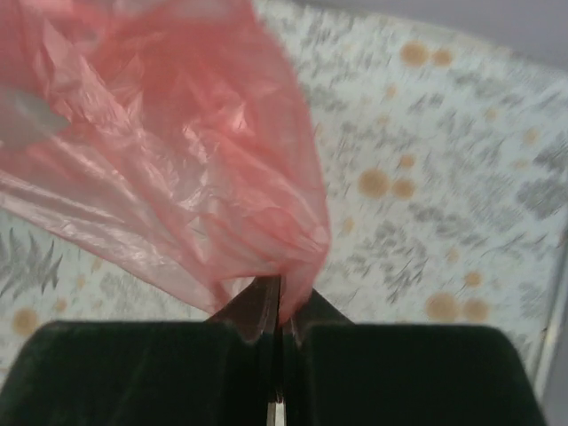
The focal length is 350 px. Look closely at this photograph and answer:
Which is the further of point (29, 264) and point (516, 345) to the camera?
point (29, 264)

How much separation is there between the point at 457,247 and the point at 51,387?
48.4 centimetres

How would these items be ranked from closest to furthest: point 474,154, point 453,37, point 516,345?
point 516,345 → point 474,154 → point 453,37

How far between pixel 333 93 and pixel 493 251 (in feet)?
0.992

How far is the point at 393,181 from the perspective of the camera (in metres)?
0.471

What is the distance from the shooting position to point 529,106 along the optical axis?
0.469m

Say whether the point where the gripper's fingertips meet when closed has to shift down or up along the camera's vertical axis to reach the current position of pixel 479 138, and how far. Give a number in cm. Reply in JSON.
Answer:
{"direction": "up", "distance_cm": 12.5}

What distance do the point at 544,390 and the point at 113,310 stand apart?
56.0 cm

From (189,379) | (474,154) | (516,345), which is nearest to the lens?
(189,379)

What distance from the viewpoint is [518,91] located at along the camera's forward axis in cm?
47.4

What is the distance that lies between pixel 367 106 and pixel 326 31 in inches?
5.35

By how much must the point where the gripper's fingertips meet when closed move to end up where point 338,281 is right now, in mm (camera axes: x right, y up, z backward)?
(72, -66, -307)

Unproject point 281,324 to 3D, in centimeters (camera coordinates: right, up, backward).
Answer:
(-0.1, -2.5, -8.0)

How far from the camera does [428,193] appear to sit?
463 mm

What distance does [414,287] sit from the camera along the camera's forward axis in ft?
1.459

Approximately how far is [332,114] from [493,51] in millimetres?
244

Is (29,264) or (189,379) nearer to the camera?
(189,379)

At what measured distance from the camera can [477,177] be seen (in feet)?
1.509

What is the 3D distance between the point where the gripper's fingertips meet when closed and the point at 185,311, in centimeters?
36.3

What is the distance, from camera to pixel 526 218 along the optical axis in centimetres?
44.5

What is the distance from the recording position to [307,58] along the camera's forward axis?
20.29 inches

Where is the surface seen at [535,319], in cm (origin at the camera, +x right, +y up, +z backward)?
(30.9, -12.6, -42.4)

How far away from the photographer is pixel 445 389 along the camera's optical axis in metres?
0.030

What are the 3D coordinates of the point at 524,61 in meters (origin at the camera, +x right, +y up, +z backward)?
(0.336, 0.217, -0.481)

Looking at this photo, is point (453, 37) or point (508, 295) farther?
point (453, 37)

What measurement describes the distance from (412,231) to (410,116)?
0.528 feet

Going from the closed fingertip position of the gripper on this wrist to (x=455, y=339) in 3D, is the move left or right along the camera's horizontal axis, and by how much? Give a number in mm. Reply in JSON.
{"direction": "right", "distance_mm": 18}
